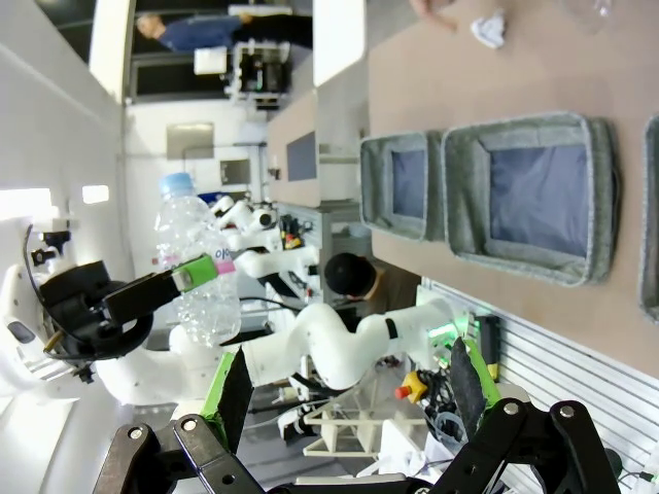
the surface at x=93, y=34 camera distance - 439 cm.
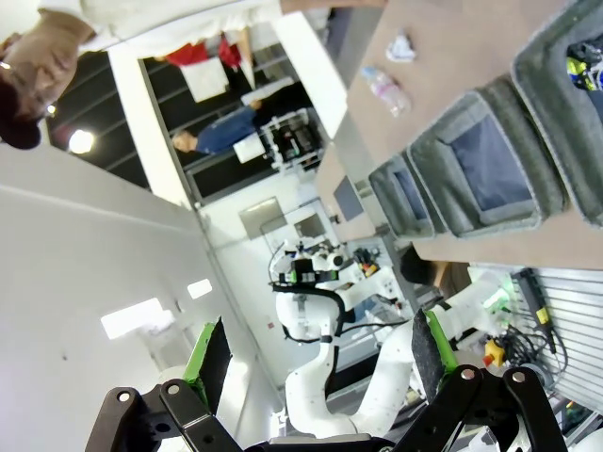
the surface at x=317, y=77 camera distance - 173 cm.
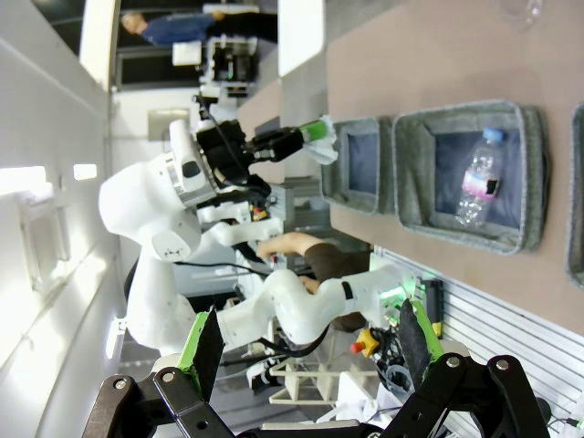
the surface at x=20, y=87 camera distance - 187 cm.
